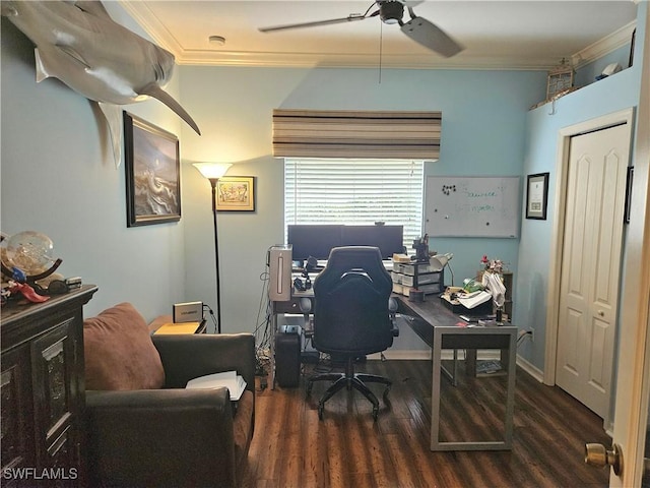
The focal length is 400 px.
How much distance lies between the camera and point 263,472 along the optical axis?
217 cm

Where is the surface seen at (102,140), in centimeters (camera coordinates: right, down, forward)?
(-122, -56, 216)

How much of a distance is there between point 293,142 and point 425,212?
1.37 metres

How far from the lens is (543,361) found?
3309mm

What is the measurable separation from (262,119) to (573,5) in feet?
7.93

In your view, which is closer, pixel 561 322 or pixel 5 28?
pixel 5 28

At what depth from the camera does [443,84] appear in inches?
141

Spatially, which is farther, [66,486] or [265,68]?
[265,68]

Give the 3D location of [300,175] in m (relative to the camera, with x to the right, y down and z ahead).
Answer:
(-0.23, -0.64, 3.69)

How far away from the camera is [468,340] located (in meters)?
2.34

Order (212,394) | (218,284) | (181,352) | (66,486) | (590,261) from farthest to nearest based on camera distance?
(218,284)
(590,261)
(181,352)
(212,394)
(66,486)

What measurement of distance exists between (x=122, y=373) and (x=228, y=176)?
86.5 inches

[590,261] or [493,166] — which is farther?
[493,166]

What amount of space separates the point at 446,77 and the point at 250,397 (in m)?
3.12

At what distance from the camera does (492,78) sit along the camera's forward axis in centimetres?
359

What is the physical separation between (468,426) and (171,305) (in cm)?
246

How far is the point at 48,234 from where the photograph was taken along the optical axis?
66.8 inches

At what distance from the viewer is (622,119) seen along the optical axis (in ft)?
8.29

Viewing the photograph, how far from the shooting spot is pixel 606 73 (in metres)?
2.80

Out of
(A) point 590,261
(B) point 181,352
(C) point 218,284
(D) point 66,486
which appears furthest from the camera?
(C) point 218,284

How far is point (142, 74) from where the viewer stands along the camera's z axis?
1.89 m

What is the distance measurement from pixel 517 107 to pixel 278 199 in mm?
2346

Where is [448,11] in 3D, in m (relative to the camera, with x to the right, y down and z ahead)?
(0.82, -1.55, 2.64)
